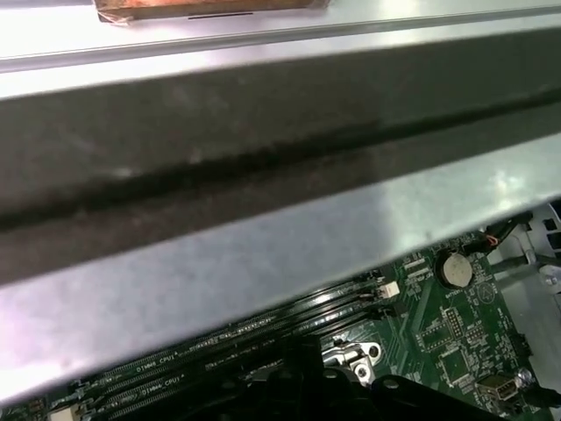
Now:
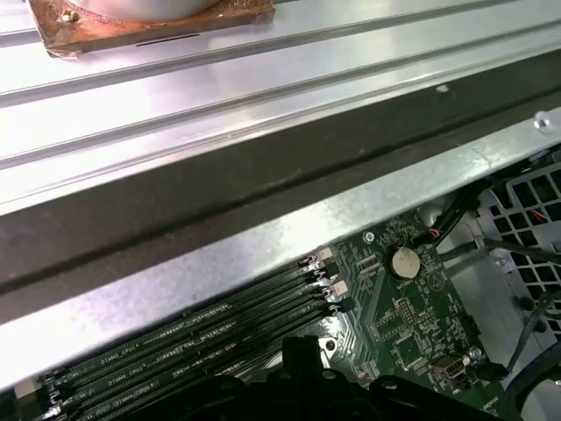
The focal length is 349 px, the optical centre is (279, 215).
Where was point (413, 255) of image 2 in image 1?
[465, 263]
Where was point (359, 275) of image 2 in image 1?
[407, 279]
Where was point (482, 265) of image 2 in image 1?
[531, 281]
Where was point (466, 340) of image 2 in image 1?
[515, 360]
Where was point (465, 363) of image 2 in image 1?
[518, 385]
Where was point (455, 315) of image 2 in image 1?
[504, 332]
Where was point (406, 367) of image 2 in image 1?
[451, 384]
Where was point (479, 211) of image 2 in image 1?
[531, 225]
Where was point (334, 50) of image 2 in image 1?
[389, 43]
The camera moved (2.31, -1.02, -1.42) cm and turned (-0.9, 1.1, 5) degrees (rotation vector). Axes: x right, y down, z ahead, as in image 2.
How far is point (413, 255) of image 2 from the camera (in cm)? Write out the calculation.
Same point in image 1: (465, 263)
Lens distortion: small
Without the rotation = (465, 263) rotated by (0.9, -1.1, -5) degrees = (459, 241)
Disparity in x = 459 − 413 = 46 px
Pixels from centre = 459 − 279 = 180 px
Depth = (focal length × move right − pixels from centre × move ahead) / disparity = (349 × 2.31 − 180 × (-1.42)) / 46 = (806.19 − (-255.6)) / 46 = 1061.79 / 46 = 23.1 cm
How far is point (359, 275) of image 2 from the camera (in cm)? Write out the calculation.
Same point in image 1: (407, 279)
Lens distortion: small
Without the rotation = (407, 279) rotated by (0.9, -1.1, -5) degrees = (404, 262)
Disparity in x = 404 − 359 = 45 px
Pixels from centre = 404 − 279 = 125 px
Depth = (focal length × move right − pixels from centre × move ahead) / disparity = (349 × 2.31 − 125 × (-1.42)) / 45 = (806.19 − (-177.5)) / 45 = 983.69 / 45 = 21.9 cm
